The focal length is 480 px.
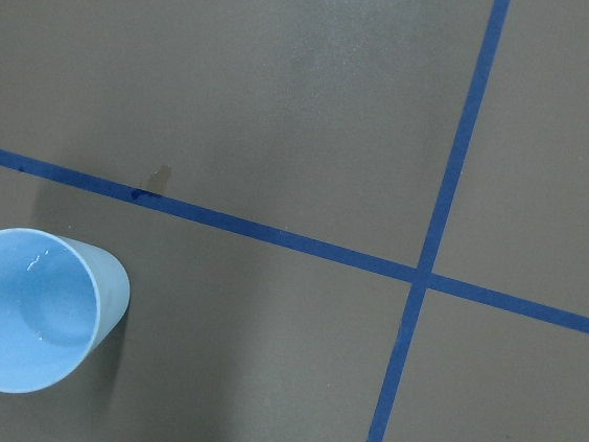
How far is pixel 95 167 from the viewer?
12.00 inches

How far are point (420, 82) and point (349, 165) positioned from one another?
0.070m

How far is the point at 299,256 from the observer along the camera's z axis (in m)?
0.309

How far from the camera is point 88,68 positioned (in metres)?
0.305

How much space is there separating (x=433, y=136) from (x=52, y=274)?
0.254 meters

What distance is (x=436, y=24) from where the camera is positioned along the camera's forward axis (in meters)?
0.312

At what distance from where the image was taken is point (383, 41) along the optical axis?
31.1 cm

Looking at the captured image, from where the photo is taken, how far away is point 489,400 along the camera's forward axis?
1.024ft

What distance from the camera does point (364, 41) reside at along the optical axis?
31.1cm

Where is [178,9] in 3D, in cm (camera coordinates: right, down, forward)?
(-7.4, -13.4, 30.7)

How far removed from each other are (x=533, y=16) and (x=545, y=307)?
0.188m

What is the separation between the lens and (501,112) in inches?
12.33

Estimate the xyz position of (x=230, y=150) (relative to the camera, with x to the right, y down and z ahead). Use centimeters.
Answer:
(-4.1, -4.5, 30.8)

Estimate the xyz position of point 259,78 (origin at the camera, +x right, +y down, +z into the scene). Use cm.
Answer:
(-2.2, -9.1, 30.8)

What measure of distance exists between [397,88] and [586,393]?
0.233 meters

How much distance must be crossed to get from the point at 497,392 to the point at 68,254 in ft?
0.939

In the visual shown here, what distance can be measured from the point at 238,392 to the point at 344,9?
0.254 meters

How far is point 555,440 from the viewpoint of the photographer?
0.313 m
